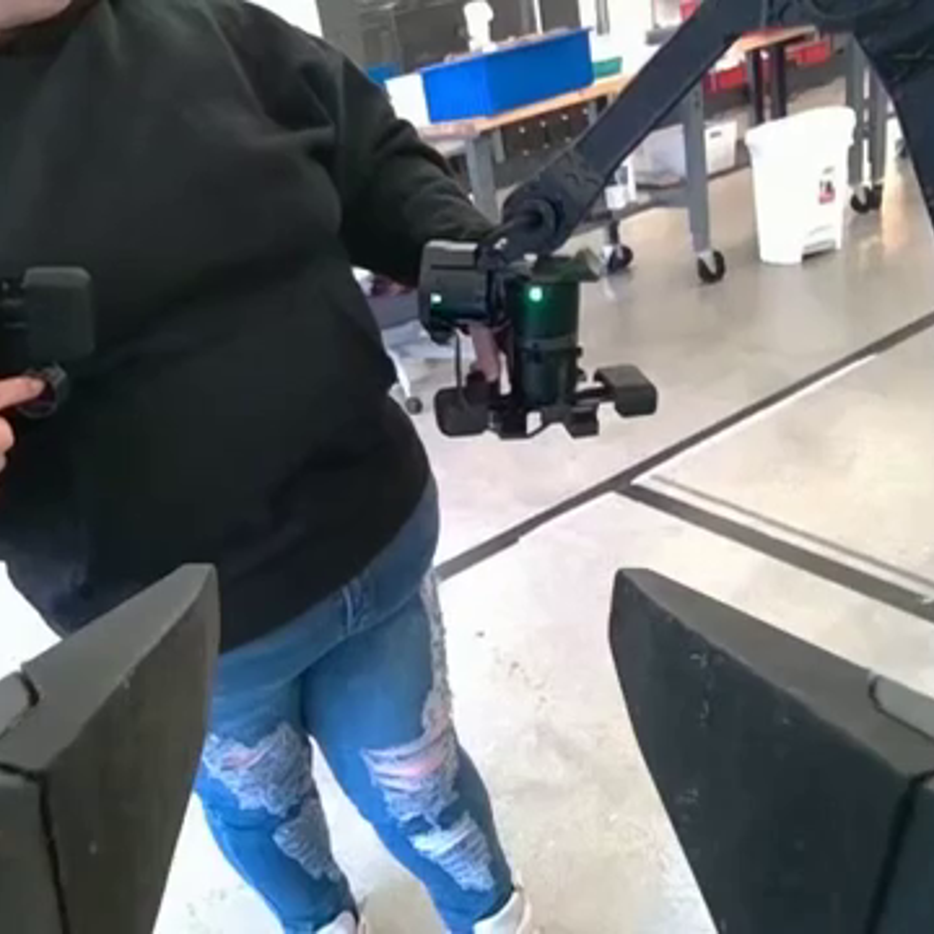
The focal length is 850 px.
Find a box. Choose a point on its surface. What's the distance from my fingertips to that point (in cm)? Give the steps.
Where the fingertips would meet: at (425, 605), depth ≈ 10.9 cm
Box: at (535, 68), depth ≈ 304.6 cm
Ahead = object depth - fingertip depth = 304.6 - 10.9 = 293.7 cm
Right of the fingertips ≈ 68.6 cm
Down from the fingertips ≈ -144.4 cm
Total distance = √(ahead² + right² + down²) = √(293.7² + 68.6² + (-144.4)²) = 334.4 cm
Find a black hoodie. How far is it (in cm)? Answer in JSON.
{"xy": [159, 146], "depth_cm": 53.6}
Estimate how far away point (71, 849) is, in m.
0.063
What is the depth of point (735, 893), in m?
0.080
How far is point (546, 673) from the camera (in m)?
1.835
